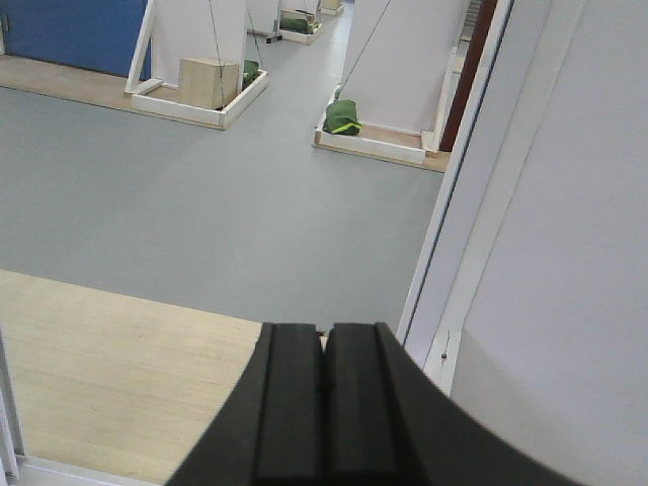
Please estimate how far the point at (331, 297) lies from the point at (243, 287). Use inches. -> Roughly 11.3in
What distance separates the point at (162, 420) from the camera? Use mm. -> Roughly 1097mm
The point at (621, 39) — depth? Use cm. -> Roughly 45.6cm
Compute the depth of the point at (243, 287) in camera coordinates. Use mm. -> Roughly 1587mm
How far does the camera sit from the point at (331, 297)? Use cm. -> Roughly 162.7cm
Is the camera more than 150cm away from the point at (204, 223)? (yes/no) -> Yes
